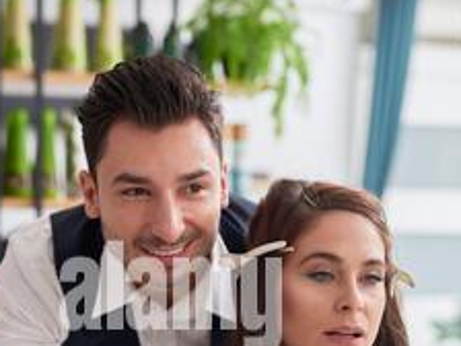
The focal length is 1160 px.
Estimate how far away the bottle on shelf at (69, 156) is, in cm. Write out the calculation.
Edge pixels: (67, 112), (74, 199)
Physical size ≈ 23.2 cm
Apparent size = sqrt((74 - 67)^2 + (199 - 112)^2) = 87 px
Distance from the camera = focal length * physical size / apparent size = 1160 * 23.2 / 87 = 309.3 cm
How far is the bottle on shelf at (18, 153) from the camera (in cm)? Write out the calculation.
Edge pixels: (18, 107), (18, 197)
Physical size ≈ 23.3 cm
Apparent size = 197 - 107 = 90 px
Distance from the camera = focal length * physical size / apparent size = 1160 * 23.3 / 90 = 300.3 cm
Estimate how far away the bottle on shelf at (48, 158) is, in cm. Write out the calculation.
Edge pixels: (49, 107), (48, 198)
Physical size ≈ 23.9 cm
Apparent size = sqrt((49 - 48)^2 + (198 - 107)^2) = 91 px
Distance from the camera = focal length * physical size / apparent size = 1160 * 23.9 / 91 = 304.7 cm
